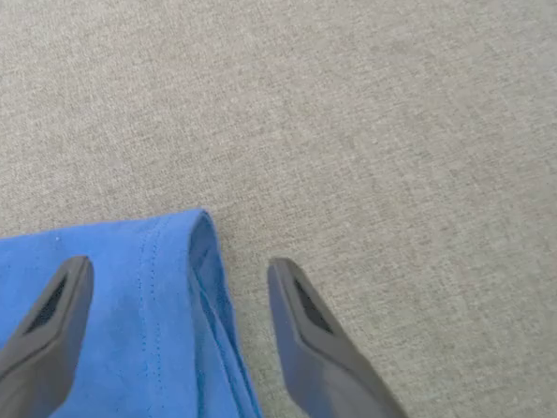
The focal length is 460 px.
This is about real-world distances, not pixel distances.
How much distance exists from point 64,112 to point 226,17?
98 millimetres

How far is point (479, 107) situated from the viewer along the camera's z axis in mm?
212

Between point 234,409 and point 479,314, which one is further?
point 479,314

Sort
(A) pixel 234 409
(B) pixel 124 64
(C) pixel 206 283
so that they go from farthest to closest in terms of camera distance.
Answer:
1. (B) pixel 124 64
2. (C) pixel 206 283
3. (A) pixel 234 409

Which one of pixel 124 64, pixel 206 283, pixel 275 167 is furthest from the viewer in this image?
pixel 124 64

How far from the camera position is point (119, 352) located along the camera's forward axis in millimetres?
147

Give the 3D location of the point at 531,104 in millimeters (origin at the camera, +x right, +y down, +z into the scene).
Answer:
(102, -43, 213)

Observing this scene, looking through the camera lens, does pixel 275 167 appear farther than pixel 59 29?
No

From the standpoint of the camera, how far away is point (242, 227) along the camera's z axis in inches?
7.38

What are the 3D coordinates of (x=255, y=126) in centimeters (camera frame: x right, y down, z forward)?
(-1.1, -3.7, 20.8)

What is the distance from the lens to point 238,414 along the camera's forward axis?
149mm

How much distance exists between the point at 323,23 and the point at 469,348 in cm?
15.7

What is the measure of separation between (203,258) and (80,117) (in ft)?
0.338

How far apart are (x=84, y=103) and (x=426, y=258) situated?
170mm

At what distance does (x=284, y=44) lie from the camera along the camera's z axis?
0.751 feet

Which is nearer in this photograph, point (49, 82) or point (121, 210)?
point (121, 210)

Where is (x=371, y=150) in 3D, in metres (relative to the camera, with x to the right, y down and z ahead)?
(0.037, -0.024, 0.201)

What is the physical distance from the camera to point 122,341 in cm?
14.7

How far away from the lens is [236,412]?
146 mm

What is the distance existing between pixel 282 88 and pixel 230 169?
0.047 metres

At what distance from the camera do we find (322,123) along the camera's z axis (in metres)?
0.207

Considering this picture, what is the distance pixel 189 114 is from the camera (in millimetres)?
213

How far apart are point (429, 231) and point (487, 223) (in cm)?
2.1
